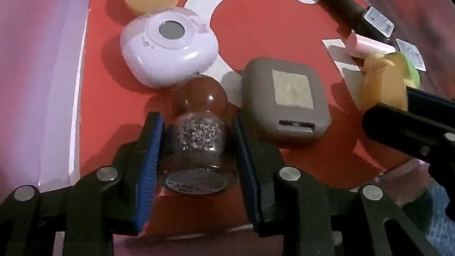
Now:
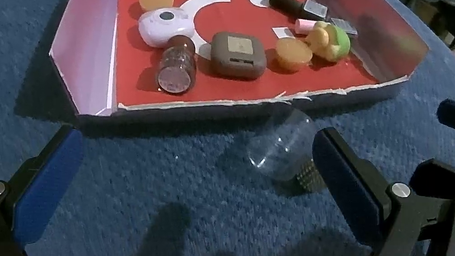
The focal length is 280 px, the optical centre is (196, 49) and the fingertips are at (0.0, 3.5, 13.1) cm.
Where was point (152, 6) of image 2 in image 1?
[145, 3]
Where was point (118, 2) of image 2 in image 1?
out of view
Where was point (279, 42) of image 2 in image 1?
[341, 77]
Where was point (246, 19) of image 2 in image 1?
[285, 22]
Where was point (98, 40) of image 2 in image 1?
[56, 59]
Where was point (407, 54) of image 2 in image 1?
out of view
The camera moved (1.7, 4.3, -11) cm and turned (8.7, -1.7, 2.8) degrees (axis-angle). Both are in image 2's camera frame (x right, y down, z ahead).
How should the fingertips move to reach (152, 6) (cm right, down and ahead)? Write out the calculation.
Same point in image 1: (145, 3)
Lens distortion: small
With the camera's turn undone = (145, 3) rotated by (-8.7, 1.7, -2.8) degrees = (153, 48)
Shift in y = 48 - 6 = 42 px
Pixels from centre = 48 - 49 = -1 px
Depth = (focal length * move down - pixels from centre * move ahead) / shift = (280 * 4.3 - (-1) * (-11)) / 42 = (1204 - 11) / 42 = 1193 / 42 = 28.4 cm
Right of the camera = (x - centre x) * depth / focal length = (152 - 196) * 28.4 / 280 = -4.5 cm
Down from the camera = (y - centre y) * depth / focal length = (6 - 49) * 28.4 / 280 = -4.4 cm
Offset = (right, down, depth) - fingertips = (-4.5, -4.4, 28.4) - (0.0, 3.5, 13.1) = (-4.5, -7.9, 15.3) cm
Is that point where the fingertips would close? no
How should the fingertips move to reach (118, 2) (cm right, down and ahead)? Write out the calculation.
Same point in image 1: out of view, so can't triangulate
Depth ≈ 30.8 cm
Right of the camera ≈ -8.9 cm
Down from the camera ≈ -5.3 cm
Offset = (right, down, depth) - fingertips = (-8.9, -5.3, 30.8) - (0.0, 3.5, 13.1) = (-8.9, -8.8, 17.7) cm
Is that point where the fingertips would close? no
